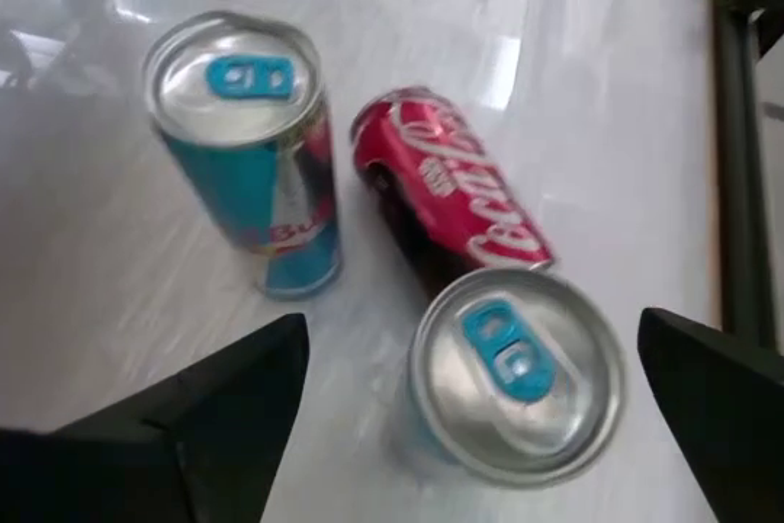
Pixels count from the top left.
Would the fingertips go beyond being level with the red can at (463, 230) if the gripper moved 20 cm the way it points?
Yep
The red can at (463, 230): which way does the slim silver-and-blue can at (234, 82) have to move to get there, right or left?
Right
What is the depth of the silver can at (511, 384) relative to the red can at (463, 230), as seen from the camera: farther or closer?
Closer
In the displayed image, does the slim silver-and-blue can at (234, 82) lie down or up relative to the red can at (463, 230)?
Up
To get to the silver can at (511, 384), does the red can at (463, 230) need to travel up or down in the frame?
Down
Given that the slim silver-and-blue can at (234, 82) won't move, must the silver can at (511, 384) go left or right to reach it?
Left
